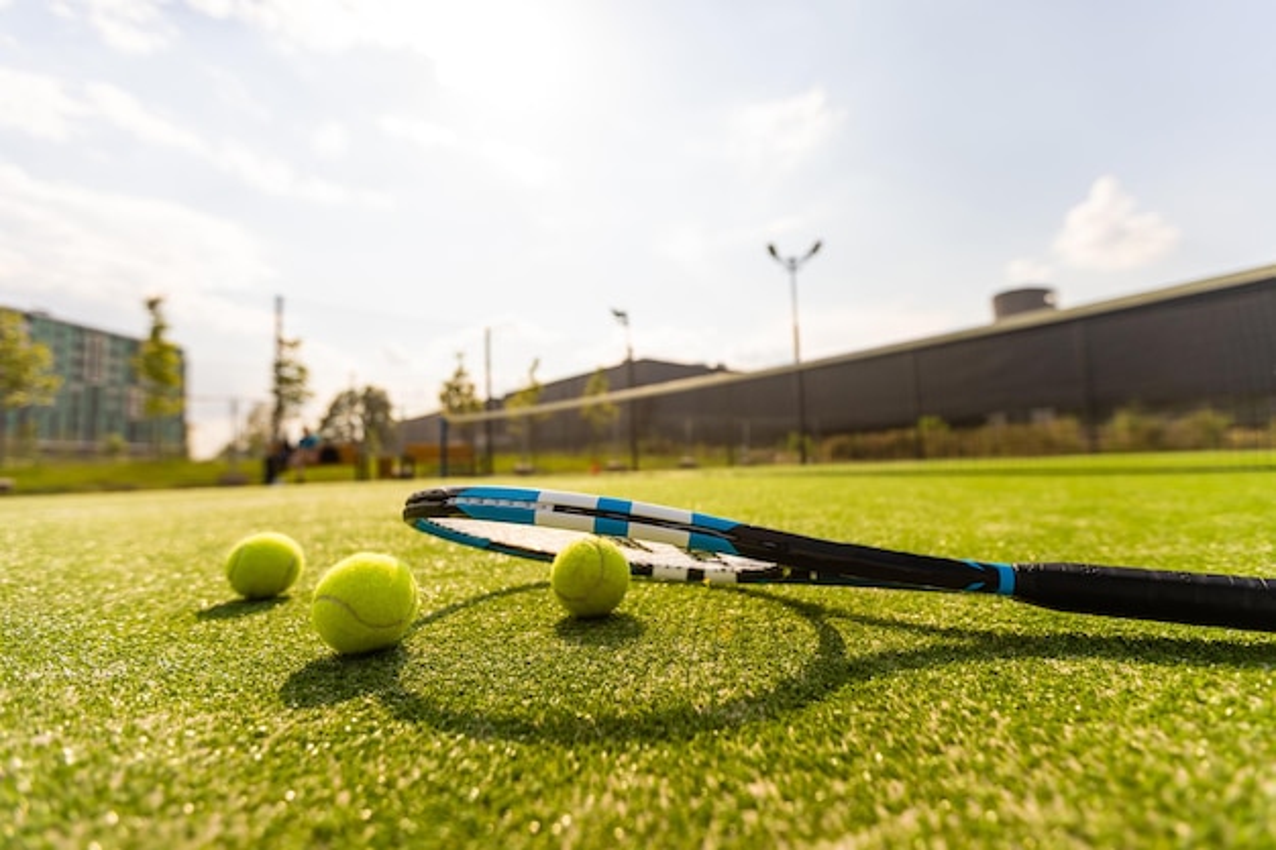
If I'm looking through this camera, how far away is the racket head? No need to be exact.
~44 centimeters
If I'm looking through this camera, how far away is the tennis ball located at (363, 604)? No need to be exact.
~46 centimeters
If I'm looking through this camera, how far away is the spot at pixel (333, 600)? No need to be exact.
~46 centimeters
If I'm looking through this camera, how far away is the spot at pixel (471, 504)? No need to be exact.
~47 centimeters
